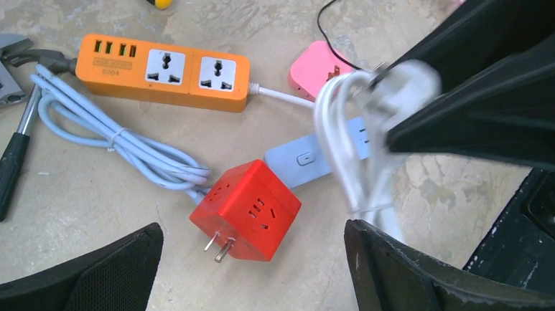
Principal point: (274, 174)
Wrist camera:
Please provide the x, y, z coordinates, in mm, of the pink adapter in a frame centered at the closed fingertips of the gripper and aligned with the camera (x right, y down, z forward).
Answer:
[55, -144, 191]
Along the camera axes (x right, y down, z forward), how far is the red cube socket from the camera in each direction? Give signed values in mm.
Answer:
[-22, 29, 231]
